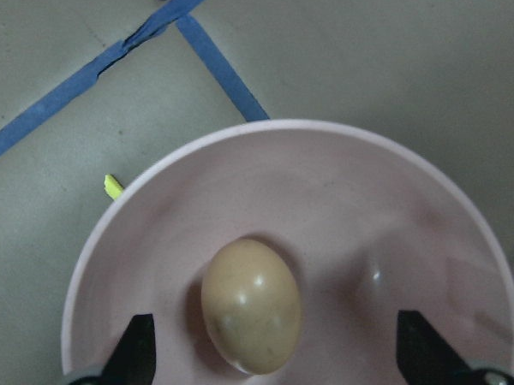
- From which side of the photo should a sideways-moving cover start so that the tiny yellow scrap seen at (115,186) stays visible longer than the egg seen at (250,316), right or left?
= right
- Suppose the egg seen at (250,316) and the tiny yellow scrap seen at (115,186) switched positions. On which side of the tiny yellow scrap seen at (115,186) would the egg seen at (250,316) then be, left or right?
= left
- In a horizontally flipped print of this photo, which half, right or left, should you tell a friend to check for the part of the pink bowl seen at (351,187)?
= left
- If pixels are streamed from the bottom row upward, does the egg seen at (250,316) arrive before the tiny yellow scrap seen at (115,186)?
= yes
